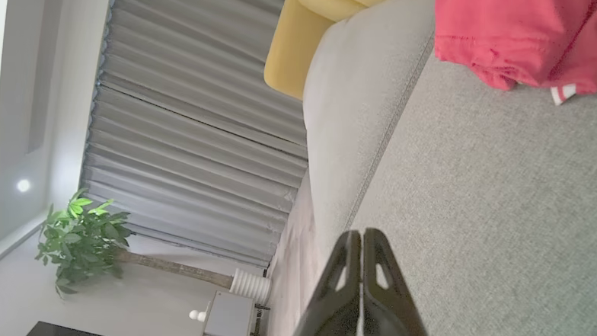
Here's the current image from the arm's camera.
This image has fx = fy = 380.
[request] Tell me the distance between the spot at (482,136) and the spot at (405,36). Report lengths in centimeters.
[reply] 43
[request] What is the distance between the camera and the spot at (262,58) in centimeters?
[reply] 371
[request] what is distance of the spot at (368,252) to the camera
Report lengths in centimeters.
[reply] 9
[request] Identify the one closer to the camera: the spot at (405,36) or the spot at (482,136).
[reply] spot at (482,136)
